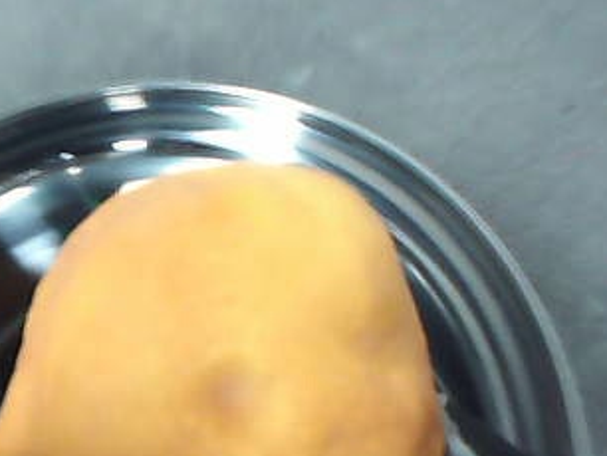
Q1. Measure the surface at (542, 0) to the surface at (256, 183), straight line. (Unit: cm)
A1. 39.9 centimetres

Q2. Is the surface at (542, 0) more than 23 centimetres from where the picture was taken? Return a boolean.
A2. True

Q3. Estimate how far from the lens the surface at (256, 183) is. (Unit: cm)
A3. 11.6 centimetres

